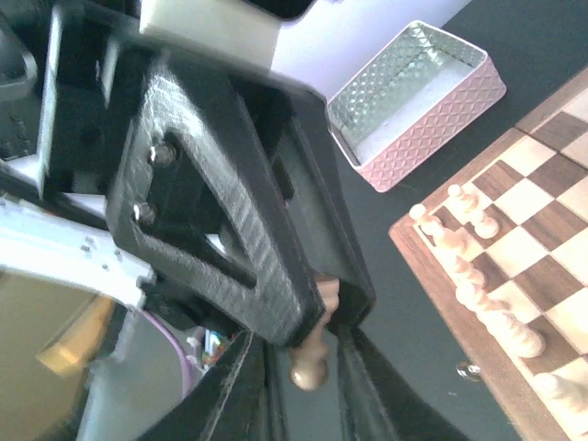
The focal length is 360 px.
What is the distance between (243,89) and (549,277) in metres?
0.239

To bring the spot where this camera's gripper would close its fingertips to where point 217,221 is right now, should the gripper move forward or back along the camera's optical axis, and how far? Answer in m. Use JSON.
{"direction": "forward", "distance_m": 0.030}

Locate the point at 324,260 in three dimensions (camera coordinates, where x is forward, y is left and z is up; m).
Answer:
(0.094, -0.009, -0.010)

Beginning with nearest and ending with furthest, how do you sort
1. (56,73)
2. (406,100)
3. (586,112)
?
(56,73)
(586,112)
(406,100)

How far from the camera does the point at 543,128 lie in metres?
0.290

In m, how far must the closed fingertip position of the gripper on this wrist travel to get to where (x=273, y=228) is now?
0.035

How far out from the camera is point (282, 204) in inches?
3.46

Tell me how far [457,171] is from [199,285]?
332 millimetres

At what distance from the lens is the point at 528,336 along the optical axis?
0.210 meters

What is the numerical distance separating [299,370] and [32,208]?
38.0 centimetres

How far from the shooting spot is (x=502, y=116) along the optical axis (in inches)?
13.97

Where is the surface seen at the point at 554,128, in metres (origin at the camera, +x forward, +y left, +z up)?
(0.283, -0.211, 0.075)

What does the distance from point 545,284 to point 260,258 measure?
0.770 feet

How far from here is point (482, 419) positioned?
0.803ft

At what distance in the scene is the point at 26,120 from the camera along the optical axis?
186mm

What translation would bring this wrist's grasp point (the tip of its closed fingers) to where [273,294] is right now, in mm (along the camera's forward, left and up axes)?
(-13, 7, 17)

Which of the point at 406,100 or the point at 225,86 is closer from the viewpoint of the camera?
the point at 225,86

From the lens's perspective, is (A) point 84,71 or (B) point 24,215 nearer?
(A) point 84,71

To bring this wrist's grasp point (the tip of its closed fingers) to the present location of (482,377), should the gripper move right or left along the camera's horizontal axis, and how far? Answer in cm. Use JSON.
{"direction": "right", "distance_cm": 12.5}

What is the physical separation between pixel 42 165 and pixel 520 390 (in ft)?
0.902

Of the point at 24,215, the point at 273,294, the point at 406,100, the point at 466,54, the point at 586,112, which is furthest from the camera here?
the point at 406,100

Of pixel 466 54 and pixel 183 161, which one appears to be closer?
pixel 183 161

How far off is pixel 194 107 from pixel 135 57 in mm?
23

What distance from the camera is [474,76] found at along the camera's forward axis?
346 mm

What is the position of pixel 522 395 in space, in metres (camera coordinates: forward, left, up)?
(0.217, -0.142, -0.106)

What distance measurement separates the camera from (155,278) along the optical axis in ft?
1.256

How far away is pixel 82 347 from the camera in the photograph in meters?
0.666
